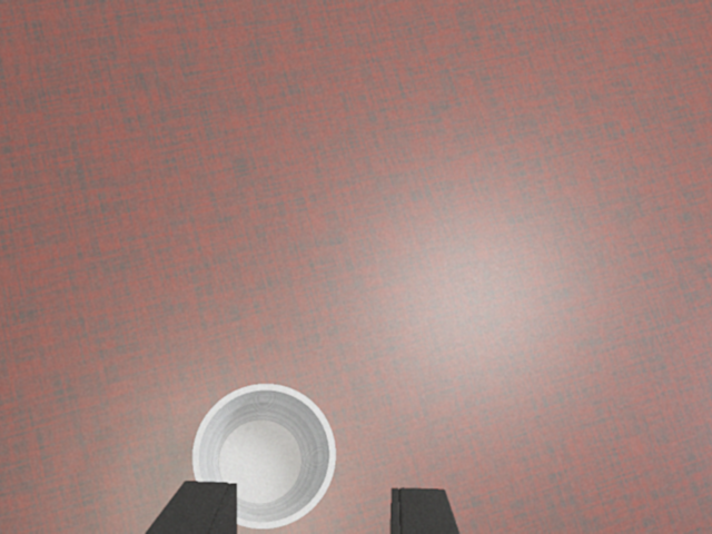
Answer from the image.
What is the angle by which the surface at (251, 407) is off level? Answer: Roughly 77°
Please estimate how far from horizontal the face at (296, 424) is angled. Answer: Roughly 76°
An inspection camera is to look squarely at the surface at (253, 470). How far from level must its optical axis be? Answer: Roughly 90°
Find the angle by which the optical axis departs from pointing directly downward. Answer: Roughly 18°
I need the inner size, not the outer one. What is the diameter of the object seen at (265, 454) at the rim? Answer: Roughly 2 in
